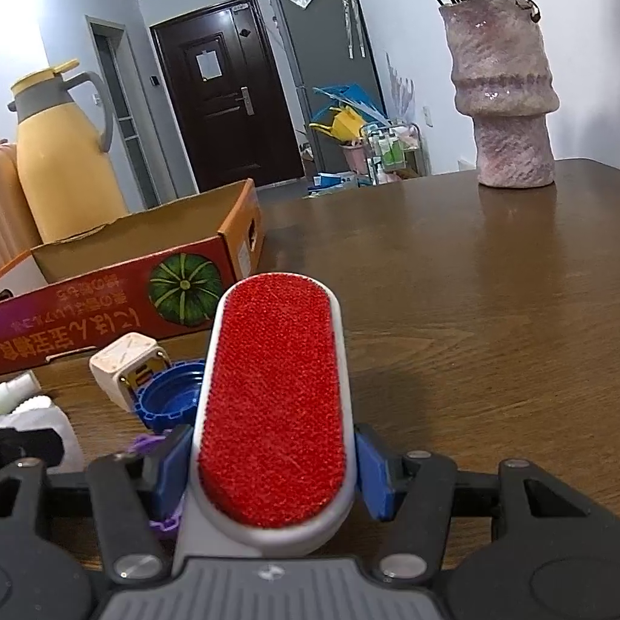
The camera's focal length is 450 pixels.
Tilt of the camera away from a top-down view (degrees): 63
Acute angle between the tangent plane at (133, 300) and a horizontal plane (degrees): 87
